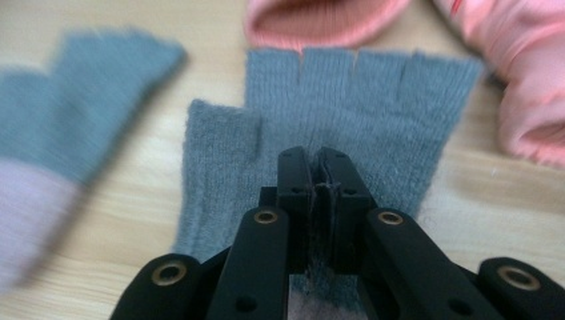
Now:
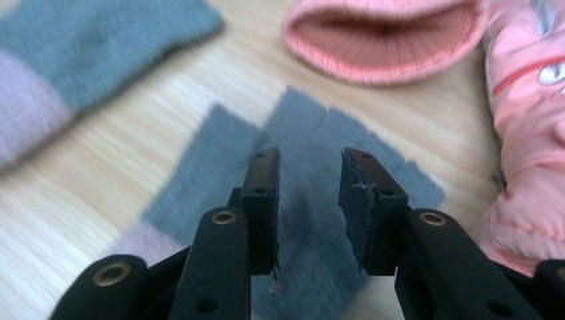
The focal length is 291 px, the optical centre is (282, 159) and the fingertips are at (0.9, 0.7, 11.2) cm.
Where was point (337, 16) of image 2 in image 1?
[289, 1]
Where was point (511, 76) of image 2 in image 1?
out of view
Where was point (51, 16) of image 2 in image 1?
[22, 112]
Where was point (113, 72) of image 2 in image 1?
[104, 134]
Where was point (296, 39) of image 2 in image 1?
[261, 34]
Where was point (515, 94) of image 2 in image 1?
[472, 4]
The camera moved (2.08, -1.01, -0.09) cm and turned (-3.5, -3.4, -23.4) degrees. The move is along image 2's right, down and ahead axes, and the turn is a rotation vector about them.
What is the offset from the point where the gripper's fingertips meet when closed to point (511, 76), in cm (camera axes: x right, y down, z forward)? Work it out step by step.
Match in image 1: out of view, so can't triangulate
Estimated depth: about 14.8 cm
Right of the camera: about 11.8 cm
Down from the camera: about -4.3 cm
Offset = (right, down, depth) - fingertips = (11.8, -4.3, 14.8) - (0.9, 0.7, 11.2) = (10.9, -5.0, 3.6) cm
Would closing now pinch that exact spot? no
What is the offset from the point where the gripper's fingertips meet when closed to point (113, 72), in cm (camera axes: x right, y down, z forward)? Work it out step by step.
Match in image 1: (104, 134)
Lens distortion: small
With the camera's turn undone = (104, 134) rotated by (3.5, 3.4, 23.4) degrees = (152, 53)
Parallax in x = 152 - 113 = 39 px
Pixels from centre = 152 - 282 = -130 px
Depth = (focal length * move right - pixels from centre * move ahead) / parallax = (291 * 2.08 - (-130) * (-0.09)) / 39 = (605.28 - 11.7) / 39 = 593.58 / 39 = 15.2 cm
Right of the camera = (x - centre x) * depth / focal length = (113 - 282) * 15.2 / 291 = -8.8 cm
Down from the camera = (y - centre y) * depth / focal length = (72 - 159) * 15.2 / 291 = -4.5 cm
Offset = (right, down, depth) - fingertips = (-8.8, -4.5, 15.2) - (0.9, 0.7, 11.2) = (-9.7, -5.2, 4.0) cm
Would closing now pinch that exact spot? no
